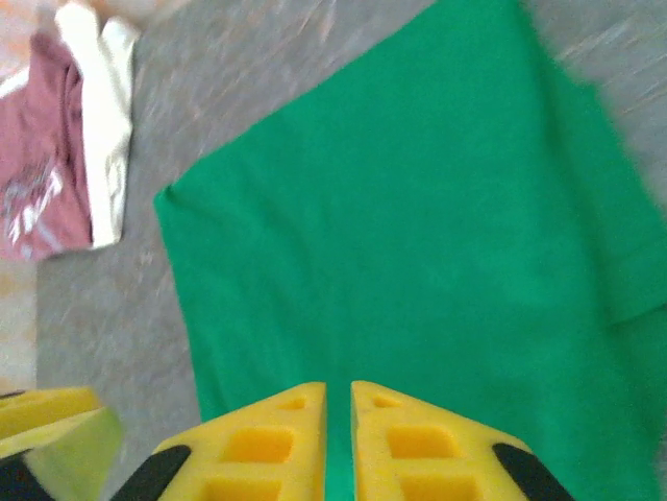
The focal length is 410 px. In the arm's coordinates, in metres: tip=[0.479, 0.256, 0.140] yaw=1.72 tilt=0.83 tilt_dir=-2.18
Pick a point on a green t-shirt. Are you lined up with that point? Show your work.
Green t-shirt: pixel (417, 231)
Where the gripper would land if lowered straight down: (491, 342)
Offset right in the picture ≈ -0.033 m
Offset up in the picture ≈ 0.050 m
Picture right, in the arm's axes = (cos(yaw), sin(yaw)) = (cos(1.72), sin(1.72)) = (-0.149, 0.989)
Picture up, in the arm's axes = (-sin(yaw), cos(yaw)) = (-0.989, -0.149)
Move = offset right × picture right + offset up × picture up = -0.033 × (-0.149, 0.989) + 0.050 × (-0.989, -0.149) = (-0.045, -0.040) m
Target = tip + move = (0.479, 0.256) + (-0.045, -0.040) = (0.434, 0.216) m
Distance to move = √((-0.045)² + (-0.040)²) = 0.060 m
Lined up (within 0.02 m)? 0.060 ≥ 0.02, so no
